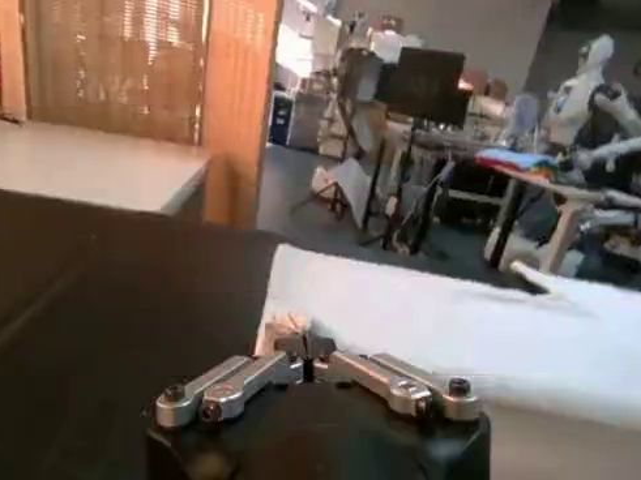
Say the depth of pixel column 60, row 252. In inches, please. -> 17.5 in
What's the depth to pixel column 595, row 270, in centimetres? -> 333.0 cm
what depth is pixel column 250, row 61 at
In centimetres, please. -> 100.3 cm
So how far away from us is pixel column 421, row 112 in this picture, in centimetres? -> 229.7 cm
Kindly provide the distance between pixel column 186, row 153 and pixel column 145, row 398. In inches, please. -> 33.9 in
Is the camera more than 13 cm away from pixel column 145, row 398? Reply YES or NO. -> YES
